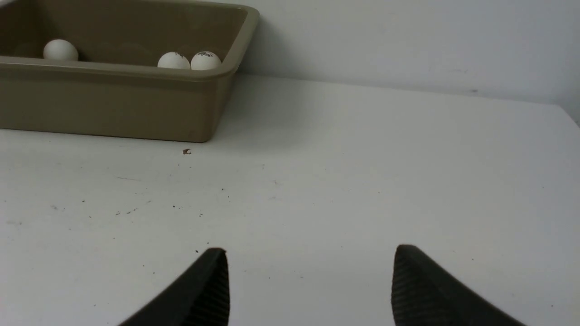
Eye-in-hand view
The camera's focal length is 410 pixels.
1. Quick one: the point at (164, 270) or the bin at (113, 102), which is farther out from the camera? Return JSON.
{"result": "bin at (113, 102)"}
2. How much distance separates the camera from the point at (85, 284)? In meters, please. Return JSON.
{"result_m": 0.293}
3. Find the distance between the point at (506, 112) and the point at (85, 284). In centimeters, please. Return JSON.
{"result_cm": 52.1}
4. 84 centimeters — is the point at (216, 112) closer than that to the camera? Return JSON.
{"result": true}
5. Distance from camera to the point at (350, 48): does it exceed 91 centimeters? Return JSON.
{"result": false}
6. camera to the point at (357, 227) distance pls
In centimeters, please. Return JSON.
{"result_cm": 35.4}
